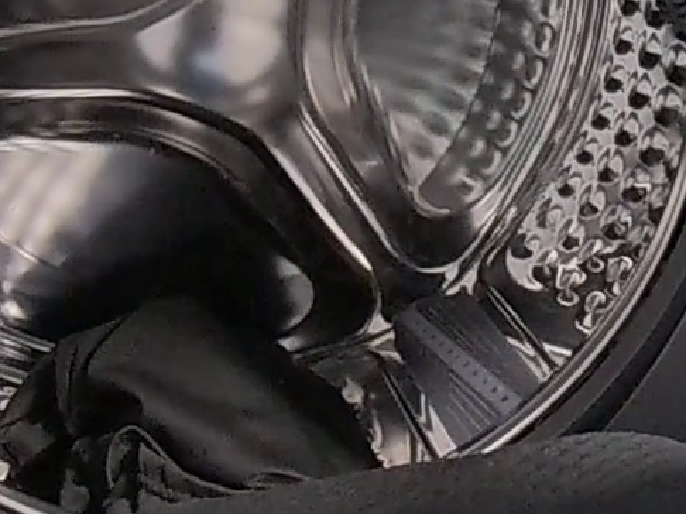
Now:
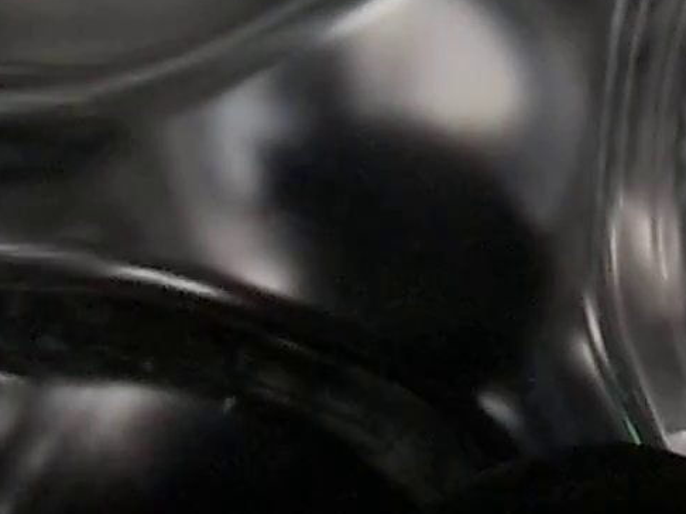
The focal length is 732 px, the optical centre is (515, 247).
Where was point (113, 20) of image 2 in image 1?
out of view
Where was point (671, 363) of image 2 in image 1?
[347, 129]
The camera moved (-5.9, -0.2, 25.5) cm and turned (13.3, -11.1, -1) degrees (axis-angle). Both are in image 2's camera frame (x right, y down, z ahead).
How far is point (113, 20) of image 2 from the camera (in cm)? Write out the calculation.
In image 1: out of view, so can't triangulate
Estimated depth ≈ 12.8 cm
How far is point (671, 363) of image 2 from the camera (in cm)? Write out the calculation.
In image 1: (347, 129)
Lens distortion: small
With the camera's turn undone = (347, 129) rotated by (-13.3, 11.1, 1) degrees = (494, 300)
Parallax in x = 494 - 671 = -177 px
Pixels from centre = 494 - 515 = -21 px
Depth = (focal length · move right - pixels from centre · move ahead) / parallax = (732 · (-5.9) - (-21) · 25.5) / (-177) = (-4318.8 - (-535.5)) / (-177) = -3783.3 / (-177) = 21.4 cm
